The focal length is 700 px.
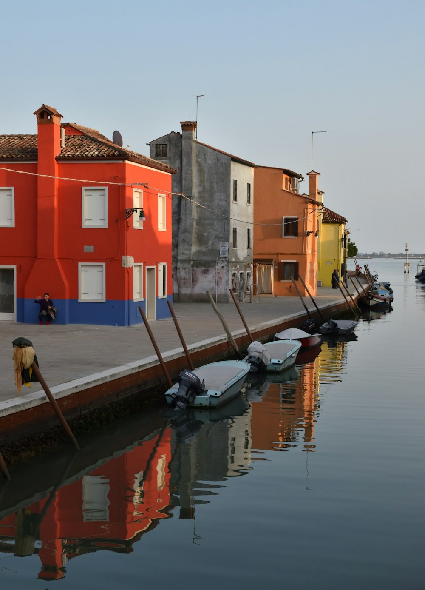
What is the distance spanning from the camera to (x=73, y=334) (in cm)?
2186

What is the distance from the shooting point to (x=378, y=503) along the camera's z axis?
1009 centimetres

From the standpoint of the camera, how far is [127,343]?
773 inches

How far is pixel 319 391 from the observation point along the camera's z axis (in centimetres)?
1959

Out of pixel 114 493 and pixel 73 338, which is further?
pixel 73 338

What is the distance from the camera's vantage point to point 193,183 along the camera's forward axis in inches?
1438

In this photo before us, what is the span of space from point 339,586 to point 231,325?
18.2 meters

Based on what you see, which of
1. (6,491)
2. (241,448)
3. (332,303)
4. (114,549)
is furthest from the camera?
(332,303)

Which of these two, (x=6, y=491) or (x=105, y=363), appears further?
(x=105, y=363)

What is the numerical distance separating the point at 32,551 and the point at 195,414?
806cm

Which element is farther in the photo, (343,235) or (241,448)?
(343,235)

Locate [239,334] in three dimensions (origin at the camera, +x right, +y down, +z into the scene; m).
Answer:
(0.88, 1.31, 23.16)

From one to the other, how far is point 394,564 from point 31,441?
6166 mm

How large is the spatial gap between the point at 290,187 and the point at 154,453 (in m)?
35.3

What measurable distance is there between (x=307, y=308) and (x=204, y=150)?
387 inches

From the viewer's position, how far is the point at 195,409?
1662 cm

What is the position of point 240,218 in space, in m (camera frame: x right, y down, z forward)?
(1.56, -4.30, 39.09)

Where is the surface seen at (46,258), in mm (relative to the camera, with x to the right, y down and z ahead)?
(-5850, -1270, 24578)

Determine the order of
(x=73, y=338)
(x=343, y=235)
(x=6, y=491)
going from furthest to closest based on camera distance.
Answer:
(x=343, y=235) > (x=73, y=338) > (x=6, y=491)

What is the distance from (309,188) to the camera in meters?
47.6

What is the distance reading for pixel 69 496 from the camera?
34.6 ft

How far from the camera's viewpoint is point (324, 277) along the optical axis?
60906 mm

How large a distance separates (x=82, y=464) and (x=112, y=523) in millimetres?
2802
